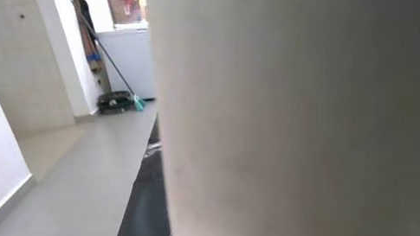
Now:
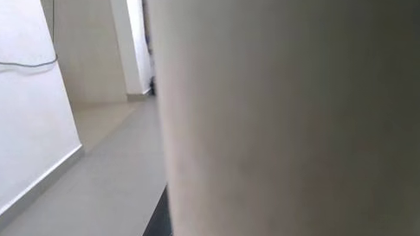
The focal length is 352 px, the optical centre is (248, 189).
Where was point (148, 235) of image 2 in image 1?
out of view
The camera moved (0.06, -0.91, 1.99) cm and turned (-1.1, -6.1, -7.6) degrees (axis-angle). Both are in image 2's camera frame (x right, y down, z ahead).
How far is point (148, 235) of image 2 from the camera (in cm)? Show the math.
Same point in image 1: out of view, so can't triangulate
Depth by eye: about 32.3 cm
